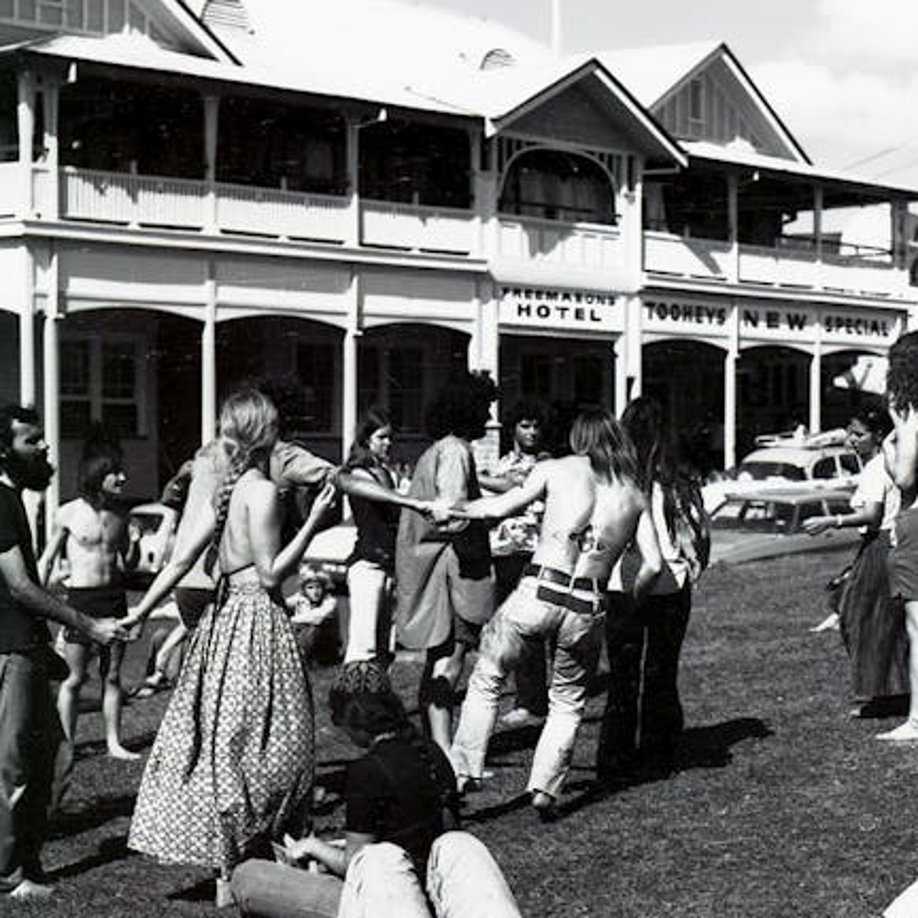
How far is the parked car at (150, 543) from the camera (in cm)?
833.6
